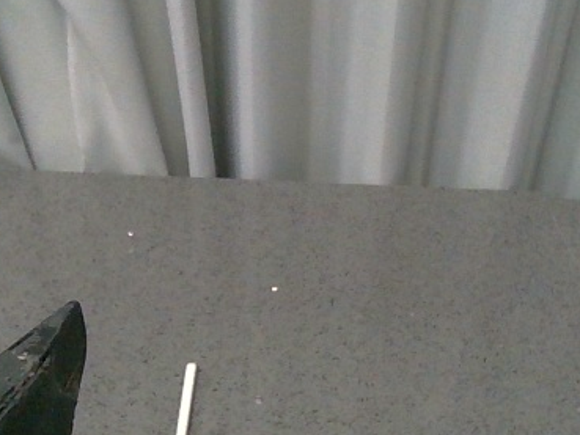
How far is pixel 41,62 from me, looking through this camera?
66.3 cm.
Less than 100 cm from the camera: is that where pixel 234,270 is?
Yep.
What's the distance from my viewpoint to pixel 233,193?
68.6 cm.
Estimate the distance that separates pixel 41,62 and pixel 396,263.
43.1 cm.
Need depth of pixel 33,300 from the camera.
53.6 cm.
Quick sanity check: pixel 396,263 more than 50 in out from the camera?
Nope.
